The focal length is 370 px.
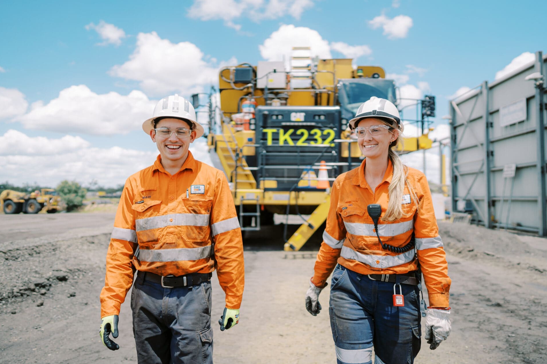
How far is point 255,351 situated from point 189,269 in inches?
69.5

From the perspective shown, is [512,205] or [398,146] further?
[512,205]

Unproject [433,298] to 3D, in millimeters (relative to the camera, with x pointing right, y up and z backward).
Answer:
(836, -608, -1945)

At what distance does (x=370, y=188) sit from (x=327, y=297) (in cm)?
334

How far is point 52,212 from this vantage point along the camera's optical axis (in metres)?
26.5

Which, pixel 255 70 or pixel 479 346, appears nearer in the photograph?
pixel 479 346

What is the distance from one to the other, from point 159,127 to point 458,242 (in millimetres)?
9165

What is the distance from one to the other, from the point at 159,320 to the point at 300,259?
5981 mm

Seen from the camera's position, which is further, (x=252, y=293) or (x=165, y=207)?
(x=252, y=293)

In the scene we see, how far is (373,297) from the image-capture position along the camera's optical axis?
6.62ft

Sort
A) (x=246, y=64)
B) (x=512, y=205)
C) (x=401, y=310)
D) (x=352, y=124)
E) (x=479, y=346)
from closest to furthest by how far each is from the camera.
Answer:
1. (x=401, y=310)
2. (x=352, y=124)
3. (x=479, y=346)
4. (x=246, y=64)
5. (x=512, y=205)

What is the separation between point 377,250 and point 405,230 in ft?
0.62

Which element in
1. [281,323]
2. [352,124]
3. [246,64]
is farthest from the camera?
[246,64]

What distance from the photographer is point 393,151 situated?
237cm

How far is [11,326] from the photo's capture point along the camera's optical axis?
159 inches

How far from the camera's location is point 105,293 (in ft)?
6.71

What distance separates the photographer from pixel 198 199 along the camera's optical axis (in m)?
2.13

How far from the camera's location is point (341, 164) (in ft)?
25.3

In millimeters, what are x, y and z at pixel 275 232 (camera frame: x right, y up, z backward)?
(65, -1726, -12718)

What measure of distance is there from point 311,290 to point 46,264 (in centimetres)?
486

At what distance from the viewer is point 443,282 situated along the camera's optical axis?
193 centimetres

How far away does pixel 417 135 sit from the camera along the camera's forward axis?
8576 millimetres

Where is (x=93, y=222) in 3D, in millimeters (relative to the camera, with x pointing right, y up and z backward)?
(-7850, -1755, -16308)
